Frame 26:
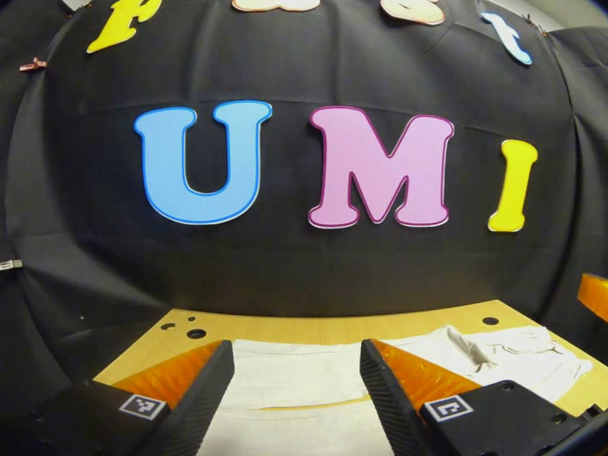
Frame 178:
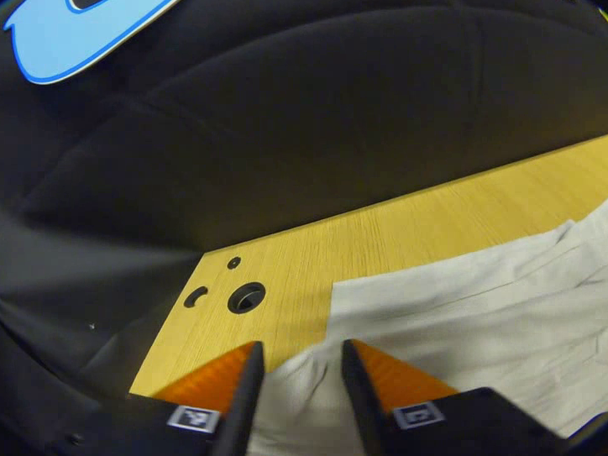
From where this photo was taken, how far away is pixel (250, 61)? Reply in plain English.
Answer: Pixel (250, 61) lies at roughly 7.6 inches from the camera.
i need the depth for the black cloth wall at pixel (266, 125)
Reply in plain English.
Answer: The distance between the lens and the black cloth wall at pixel (266, 125) is 9.8 inches.
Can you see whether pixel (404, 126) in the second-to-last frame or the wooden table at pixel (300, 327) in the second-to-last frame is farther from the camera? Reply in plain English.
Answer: Ranking pixel (404, 126) in the second-to-last frame and the wooden table at pixel (300, 327) in the second-to-last frame by depth, the farther comes out as the wooden table at pixel (300, 327) in the second-to-last frame.
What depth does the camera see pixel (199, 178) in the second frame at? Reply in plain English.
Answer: The distance from the camera to pixel (199, 178) in the second frame is 11.8 inches.
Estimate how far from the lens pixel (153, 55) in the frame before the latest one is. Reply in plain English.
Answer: Measured from the camera, pixel (153, 55) in the frame before the latest one is 18.7 inches away.
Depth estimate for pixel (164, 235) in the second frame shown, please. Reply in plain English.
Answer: The distance between the camera and pixel (164, 235) in the second frame shown comes out to 15.2 inches.
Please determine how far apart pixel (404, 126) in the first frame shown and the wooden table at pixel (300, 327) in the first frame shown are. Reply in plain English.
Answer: The distance from pixel (404, 126) in the first frame shown to the wooden table at pixel (300, 327) in the first frame shown is 25.7 inches.
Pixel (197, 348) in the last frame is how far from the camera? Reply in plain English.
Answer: Pixel (197, 348) in the last frame appears at a camera distance of 10.3 inches.
